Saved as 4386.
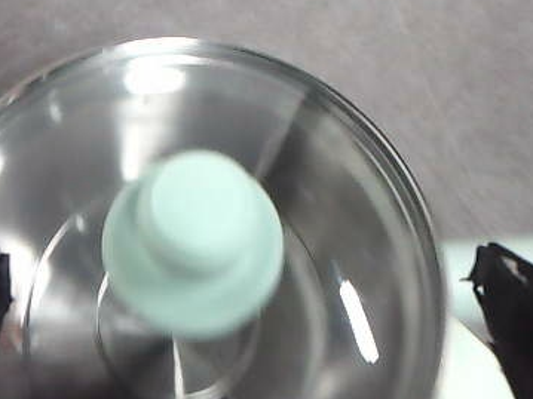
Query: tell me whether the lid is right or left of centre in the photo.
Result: right
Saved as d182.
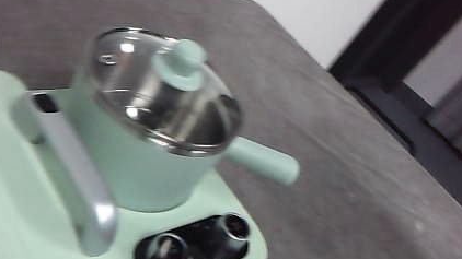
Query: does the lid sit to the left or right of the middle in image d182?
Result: left
